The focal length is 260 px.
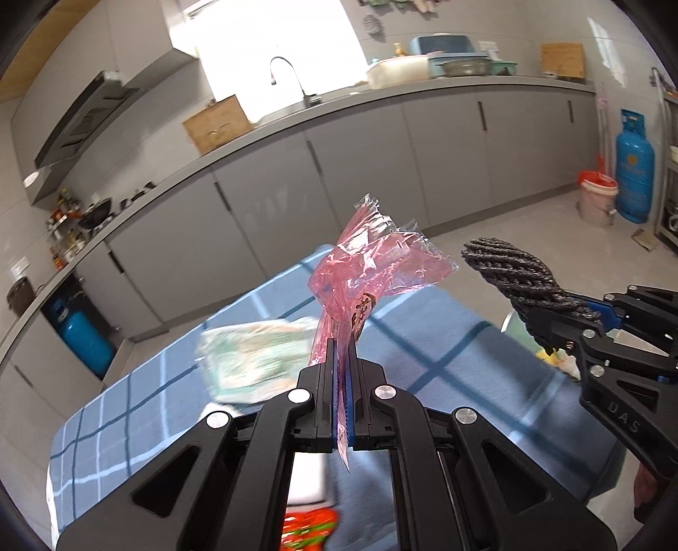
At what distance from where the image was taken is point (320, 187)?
3.502ft

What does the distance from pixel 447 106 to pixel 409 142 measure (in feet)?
0.86

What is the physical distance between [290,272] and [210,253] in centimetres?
89.1

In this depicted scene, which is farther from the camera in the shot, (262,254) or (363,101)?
(262,254)

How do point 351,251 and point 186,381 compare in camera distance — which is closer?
point 351,251

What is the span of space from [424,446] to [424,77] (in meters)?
1.27

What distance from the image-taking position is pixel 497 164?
1.05m

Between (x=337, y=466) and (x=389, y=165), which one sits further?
(x=389, y=165)

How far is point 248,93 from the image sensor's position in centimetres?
123.0

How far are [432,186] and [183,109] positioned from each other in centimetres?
155.0

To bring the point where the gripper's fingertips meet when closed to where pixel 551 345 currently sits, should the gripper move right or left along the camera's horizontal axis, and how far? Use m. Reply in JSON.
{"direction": "right", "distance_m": 0.126}

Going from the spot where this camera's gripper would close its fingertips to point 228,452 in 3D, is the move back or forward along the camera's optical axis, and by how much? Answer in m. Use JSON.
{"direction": "back", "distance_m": 0.074}

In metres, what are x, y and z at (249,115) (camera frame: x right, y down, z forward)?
(-0.522, -0.987, 1.303)

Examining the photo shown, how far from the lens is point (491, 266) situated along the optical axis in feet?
0.48

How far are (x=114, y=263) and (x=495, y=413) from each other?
1.70m

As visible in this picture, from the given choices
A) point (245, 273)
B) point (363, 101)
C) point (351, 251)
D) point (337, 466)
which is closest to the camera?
point (351, 251)

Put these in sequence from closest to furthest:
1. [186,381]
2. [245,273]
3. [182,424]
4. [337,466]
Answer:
[337,466], [182,424], [186,381], [245,273]

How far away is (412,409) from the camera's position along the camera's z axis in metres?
0.07

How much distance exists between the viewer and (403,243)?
0.13 meters

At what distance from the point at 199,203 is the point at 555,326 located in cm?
123.3

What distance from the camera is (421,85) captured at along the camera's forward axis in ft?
2.72

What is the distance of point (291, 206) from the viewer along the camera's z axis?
109.6cm

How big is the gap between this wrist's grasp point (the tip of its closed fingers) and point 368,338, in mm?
167

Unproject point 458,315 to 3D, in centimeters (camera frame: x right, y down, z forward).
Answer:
(13.6, 4.2, 26.7)

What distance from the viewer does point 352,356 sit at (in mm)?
100

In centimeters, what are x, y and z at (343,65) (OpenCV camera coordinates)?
(4.5, -128.8, 119.3)

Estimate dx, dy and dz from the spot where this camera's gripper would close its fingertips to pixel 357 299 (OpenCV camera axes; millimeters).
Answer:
(11, -25, -5)
